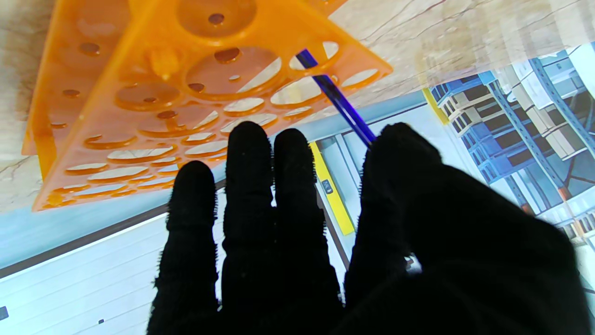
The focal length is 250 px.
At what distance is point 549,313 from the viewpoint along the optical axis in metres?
0.04

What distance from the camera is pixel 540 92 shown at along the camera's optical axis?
42.1 centimetres

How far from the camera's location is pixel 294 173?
0.11 meters

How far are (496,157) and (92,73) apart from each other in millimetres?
482

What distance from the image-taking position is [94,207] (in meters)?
0.35

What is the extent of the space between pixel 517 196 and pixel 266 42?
46.1 centimetres

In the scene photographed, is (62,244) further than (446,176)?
Yes

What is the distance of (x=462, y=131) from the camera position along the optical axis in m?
0.39

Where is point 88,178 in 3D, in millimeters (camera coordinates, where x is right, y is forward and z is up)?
(-111, 133, -6)

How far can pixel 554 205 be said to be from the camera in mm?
375

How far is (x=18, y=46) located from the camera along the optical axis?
0.10 metres

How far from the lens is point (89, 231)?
34.5 centimetres

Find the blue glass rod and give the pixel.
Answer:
(336, 97)

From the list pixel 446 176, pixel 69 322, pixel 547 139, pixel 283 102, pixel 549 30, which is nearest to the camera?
pixel 446 176

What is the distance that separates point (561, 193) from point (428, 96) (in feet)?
0.81

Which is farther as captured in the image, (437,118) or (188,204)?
(437,118)

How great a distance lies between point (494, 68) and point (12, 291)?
767mm

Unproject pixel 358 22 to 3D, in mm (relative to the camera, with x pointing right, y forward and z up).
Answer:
(39, 162, 92)
